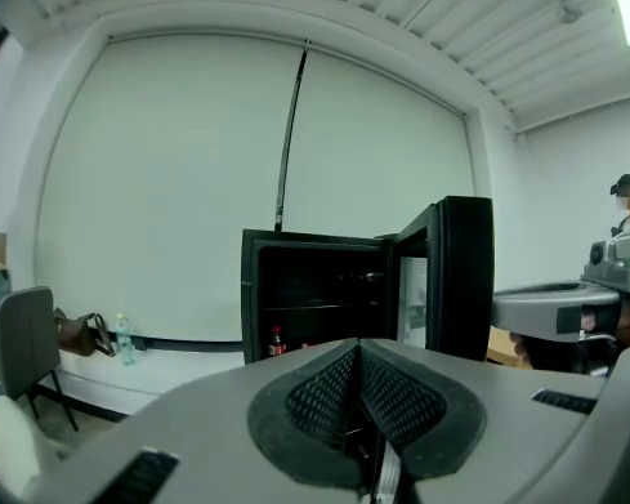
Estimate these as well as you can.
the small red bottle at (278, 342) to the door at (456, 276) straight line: 61.4 cm.
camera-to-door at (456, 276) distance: 11.2 cm.
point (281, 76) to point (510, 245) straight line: 240.8 cm.
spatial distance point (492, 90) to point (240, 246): 281.8 cm.
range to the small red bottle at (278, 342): 61.4 cm.
